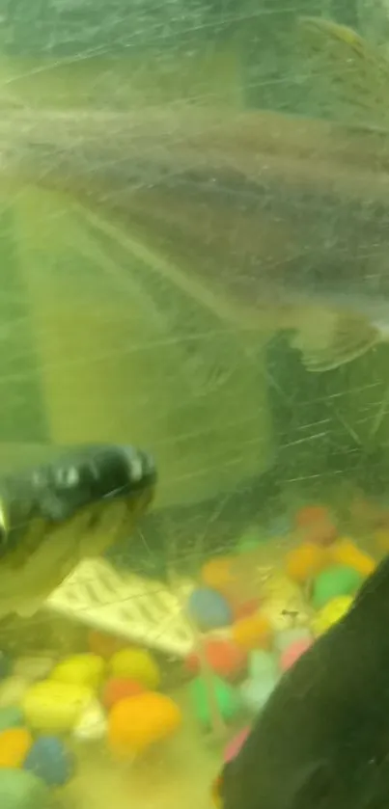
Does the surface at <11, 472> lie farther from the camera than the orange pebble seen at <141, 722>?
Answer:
no
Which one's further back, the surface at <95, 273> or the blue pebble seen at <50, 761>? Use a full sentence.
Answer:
In terms of distance to the camera, between the surface at <95, 273> and the blue pebble seen at <50, 761> the larger belongs to the surface at <95, 273>.
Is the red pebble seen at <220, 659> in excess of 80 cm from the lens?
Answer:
no
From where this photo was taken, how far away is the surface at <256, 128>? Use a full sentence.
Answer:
The surface at <256, 128> has a depth from the camera of 46.9 cm.
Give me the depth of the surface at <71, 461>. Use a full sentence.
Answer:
Along the camera's viewing axis, the surface at <71, 461> is 37.5 cm out.
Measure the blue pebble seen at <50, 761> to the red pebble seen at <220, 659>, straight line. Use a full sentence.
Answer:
The blue pebble seen at <50, 761> and the red pebble seen at <220, 659> are 7.0 cm apart.
